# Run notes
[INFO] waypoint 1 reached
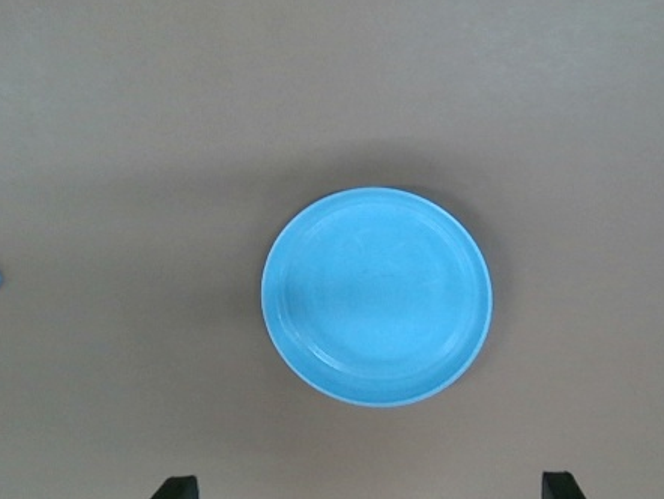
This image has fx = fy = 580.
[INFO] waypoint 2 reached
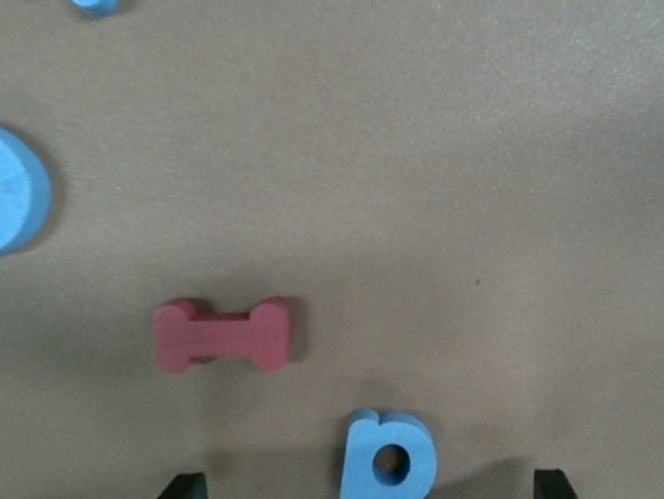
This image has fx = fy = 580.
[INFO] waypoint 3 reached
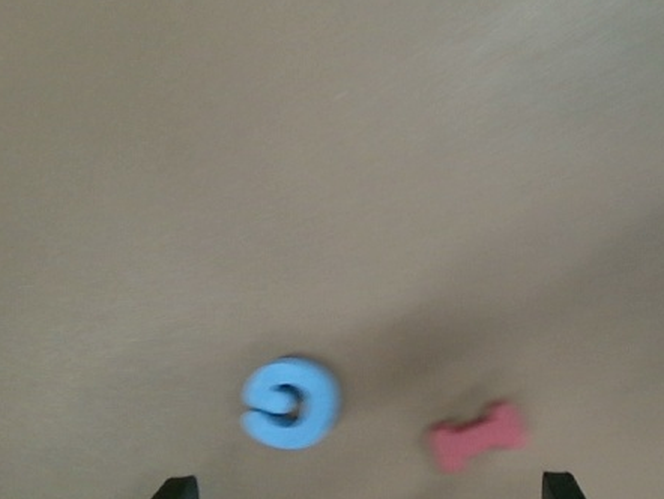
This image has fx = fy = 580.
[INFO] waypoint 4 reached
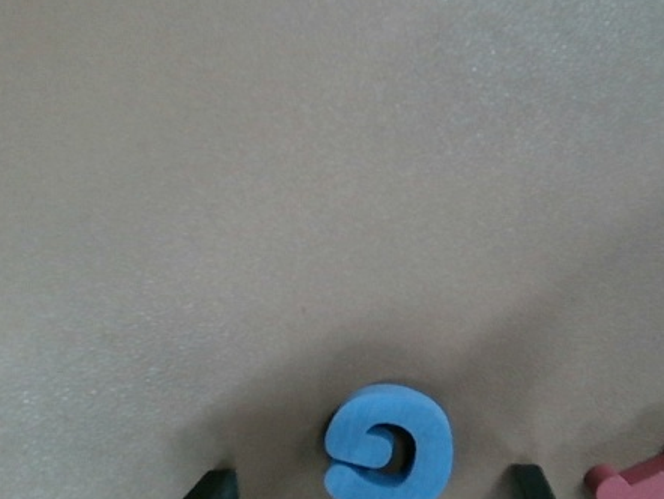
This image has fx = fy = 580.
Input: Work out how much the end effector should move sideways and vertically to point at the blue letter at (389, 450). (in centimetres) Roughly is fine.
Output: It needs 1 cm right and 2 cm up.
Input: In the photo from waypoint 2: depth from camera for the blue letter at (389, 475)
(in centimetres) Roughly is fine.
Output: Roughly 16 cm from the viewpoint.
